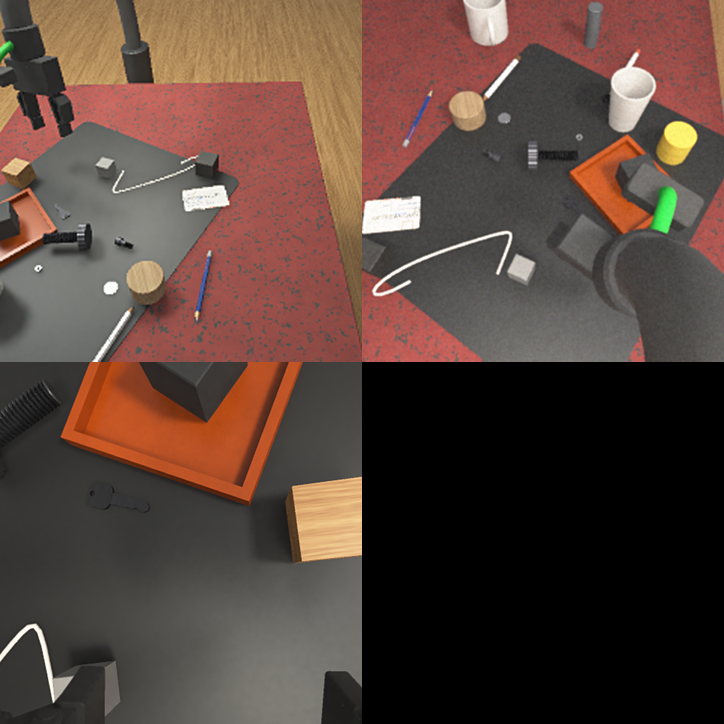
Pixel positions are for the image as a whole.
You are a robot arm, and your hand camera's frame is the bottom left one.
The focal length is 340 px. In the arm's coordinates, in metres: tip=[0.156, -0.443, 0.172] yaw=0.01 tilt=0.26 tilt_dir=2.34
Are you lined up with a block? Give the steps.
Block: at (333, 520)
Going straight down, the gripper lands at: (231, 644)
Offset right in the picture: about 0.056 m
Offset up in the picture: about 0.078 m
Picture right, in the arm's axes = (cos(yaw), sin(yaw)) = (cos(0.01), sin(0.01)) = (1.000, 0.010)
Picture up, in the arm's axes = (-sin(yaw), cos(yaw)) = (-0.010, 1.000)
Move = offset right * picture right + offset up * picture up = 0.056 * (1.000, 0.010) + 0.078 * (-0.010, 1.000) = (0.055, 0.079) m
Target = tip + move = (0.156, -0.443) + (0.055, 0.079) = (0.211, -0.364) m
Distance to move = sqrt(0.055^2 + 0.079^2) = 0.096 m
Lined up (within 0.02 m)? 0.096 >= 0.02, so no
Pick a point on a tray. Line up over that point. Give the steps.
Tray: at (179, 433)
Going straight down, the gripper lands at: (231, 644)
Offset right in the picture: about -0.042 m
Offset up in the picture: about 0.146 m
Picture right, in the arm's axes = (cos(yaw), sin(yaw)) = (cos(0.01), sin(0.01)) = (1.000, 0.010)
Picture up, in the arm's axes = (-sin(yaw), cos(yaw)) = (-0.010, 1.000)
Move = offset right * picture right + offset up * picture up = -0.042 * (1.000, 0.010) + 0.146 * (-0.010, 1.000) = (-0.043, 0.146) m
Target = tip + move = (0.156, -0.443) + (-0.043, 0.146) = (0.113, -0.297) m
Distance to move = sqrt((-0.043)^2 + 0.146^2) = 0.152 m
Already lined up (within 0.02 m)? 0.152 >= 0.02, so no
